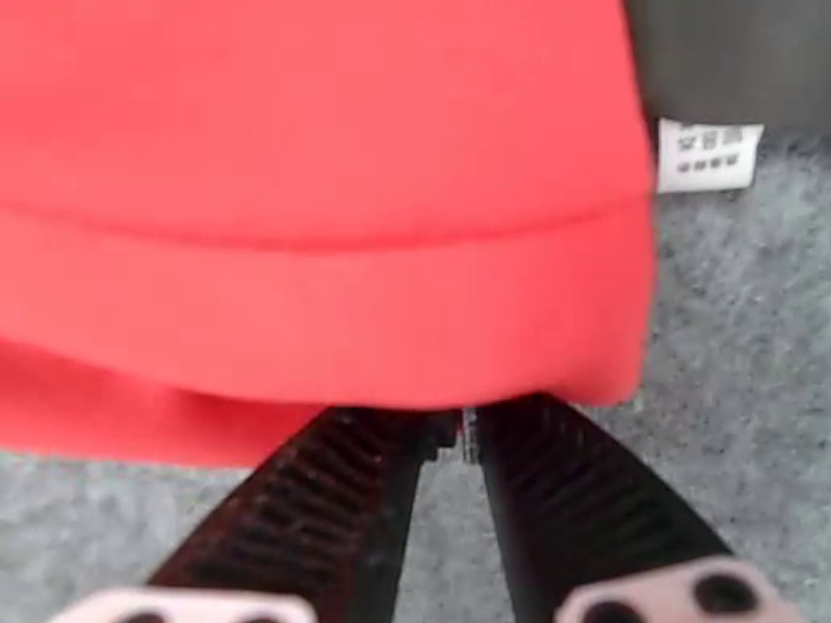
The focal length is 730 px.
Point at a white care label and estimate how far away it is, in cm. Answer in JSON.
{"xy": [709, 158], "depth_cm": 11.2}
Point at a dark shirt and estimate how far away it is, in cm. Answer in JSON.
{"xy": [822, 5], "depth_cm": 9.9}
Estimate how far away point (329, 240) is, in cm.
10.9
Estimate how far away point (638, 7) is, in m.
0.103
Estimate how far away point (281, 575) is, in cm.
8.1
